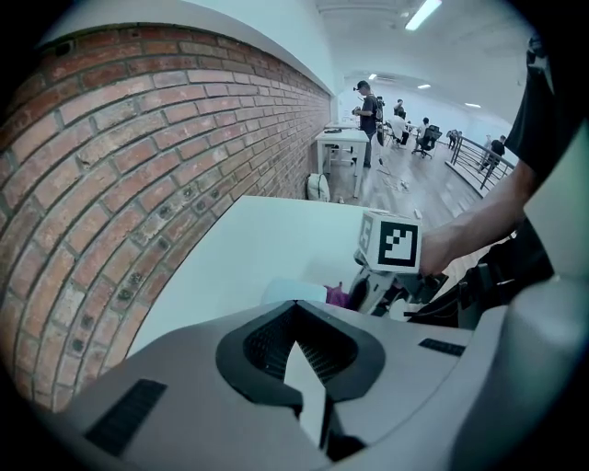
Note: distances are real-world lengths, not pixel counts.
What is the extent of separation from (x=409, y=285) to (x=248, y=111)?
83.2 cm

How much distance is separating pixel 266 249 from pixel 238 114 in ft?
1.962

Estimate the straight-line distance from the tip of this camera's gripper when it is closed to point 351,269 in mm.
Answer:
259

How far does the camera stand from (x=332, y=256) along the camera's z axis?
0.360m

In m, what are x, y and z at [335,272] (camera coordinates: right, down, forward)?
(0.104, 0.093, 0.329)

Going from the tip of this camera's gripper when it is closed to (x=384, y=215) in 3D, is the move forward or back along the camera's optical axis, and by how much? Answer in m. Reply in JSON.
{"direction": "forward", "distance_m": 0.035}

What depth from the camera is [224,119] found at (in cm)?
41.5

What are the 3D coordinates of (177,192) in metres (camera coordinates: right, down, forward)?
(-0.344, -0.126, 0.334)

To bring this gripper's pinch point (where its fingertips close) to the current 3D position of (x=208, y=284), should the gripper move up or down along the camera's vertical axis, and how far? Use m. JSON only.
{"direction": "down", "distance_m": 0.081}

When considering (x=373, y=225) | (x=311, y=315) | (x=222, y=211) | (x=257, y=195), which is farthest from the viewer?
(x=257, y=195)

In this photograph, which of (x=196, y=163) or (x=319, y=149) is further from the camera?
(x=319, y=149)

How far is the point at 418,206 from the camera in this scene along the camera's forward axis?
5.692 feet

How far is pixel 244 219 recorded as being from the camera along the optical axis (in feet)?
1.619

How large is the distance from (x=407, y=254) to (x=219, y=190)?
0.580 m

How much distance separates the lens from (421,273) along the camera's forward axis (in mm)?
135

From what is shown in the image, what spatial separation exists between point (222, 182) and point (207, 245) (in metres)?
0.251

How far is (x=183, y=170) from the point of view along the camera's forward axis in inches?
13.28

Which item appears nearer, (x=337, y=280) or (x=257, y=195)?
(x=337, y=280)

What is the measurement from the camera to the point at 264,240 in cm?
41.8

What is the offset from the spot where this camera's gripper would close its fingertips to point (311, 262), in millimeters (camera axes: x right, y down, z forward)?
(40, 18, 245)

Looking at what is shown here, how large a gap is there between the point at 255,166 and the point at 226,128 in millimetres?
247

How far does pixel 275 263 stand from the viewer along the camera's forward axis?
36.3 cm

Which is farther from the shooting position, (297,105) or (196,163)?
(297,105)

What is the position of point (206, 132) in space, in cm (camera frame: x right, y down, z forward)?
(-29.8, -35.3, 37.1)

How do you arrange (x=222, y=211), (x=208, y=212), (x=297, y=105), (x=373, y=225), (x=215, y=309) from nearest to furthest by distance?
(x=373, y=225), (x=215, y=309), (x=208, y=212), (x=222, y=211), (x=297, y=105)

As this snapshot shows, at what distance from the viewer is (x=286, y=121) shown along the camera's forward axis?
2.932 ft

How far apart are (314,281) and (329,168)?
8.669 feet
